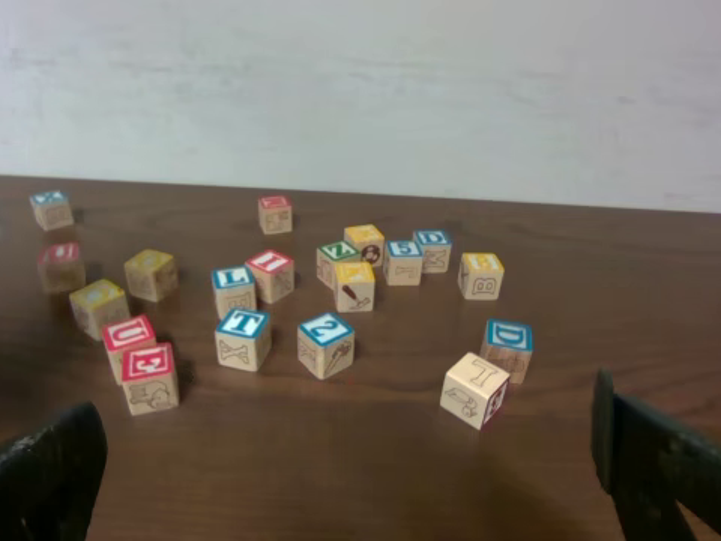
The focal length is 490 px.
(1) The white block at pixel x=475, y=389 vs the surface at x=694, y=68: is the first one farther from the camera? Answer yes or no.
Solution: no
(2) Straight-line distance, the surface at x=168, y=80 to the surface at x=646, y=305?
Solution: 55.0 cm
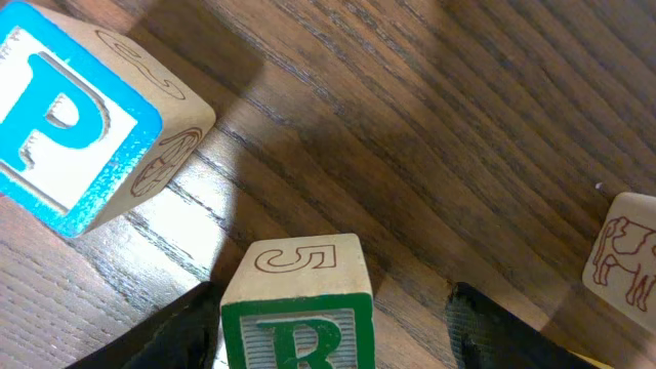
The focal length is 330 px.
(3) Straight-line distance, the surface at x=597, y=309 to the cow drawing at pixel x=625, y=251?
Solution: 2.6 cm
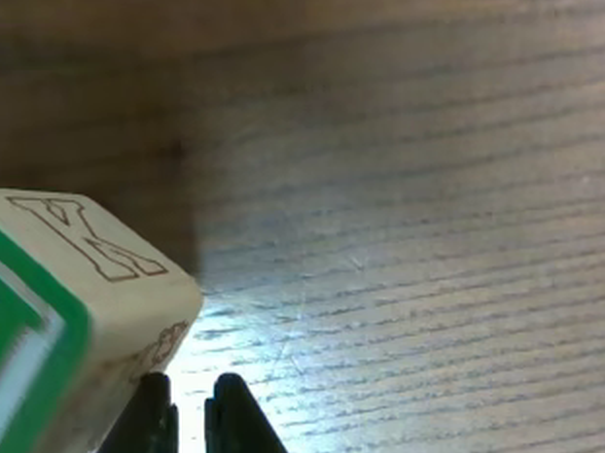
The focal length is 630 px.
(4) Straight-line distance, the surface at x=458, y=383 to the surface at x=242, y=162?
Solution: 6.3 cm
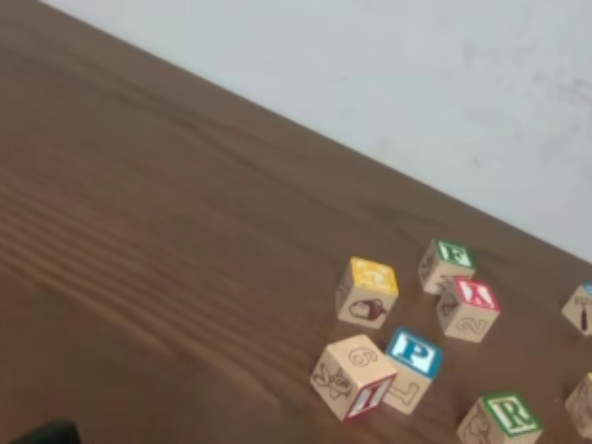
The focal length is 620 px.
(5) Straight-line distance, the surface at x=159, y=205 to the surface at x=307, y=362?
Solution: 15.7 cm
